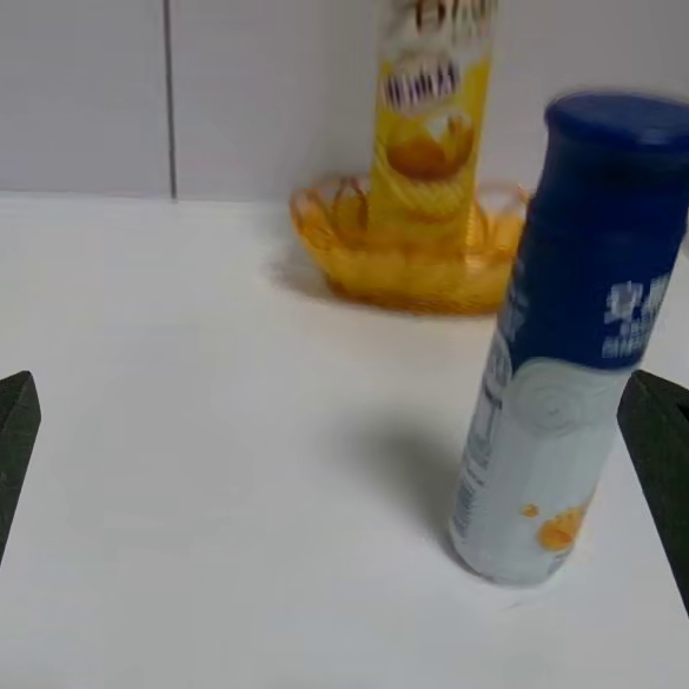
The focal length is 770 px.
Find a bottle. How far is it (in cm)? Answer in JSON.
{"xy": [568, 343], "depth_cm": 24.0}
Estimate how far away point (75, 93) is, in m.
0.58
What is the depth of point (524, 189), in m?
0.61
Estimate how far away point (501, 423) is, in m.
0.27
